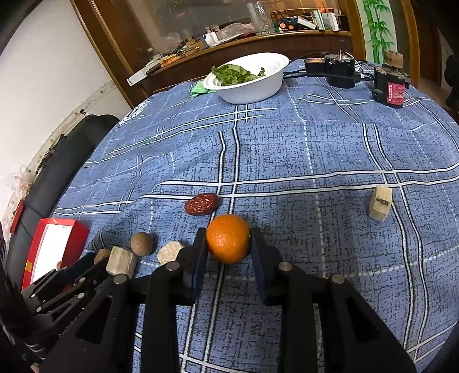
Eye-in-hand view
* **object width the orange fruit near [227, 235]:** 25mm
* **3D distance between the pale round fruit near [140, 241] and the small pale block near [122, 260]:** 25mm
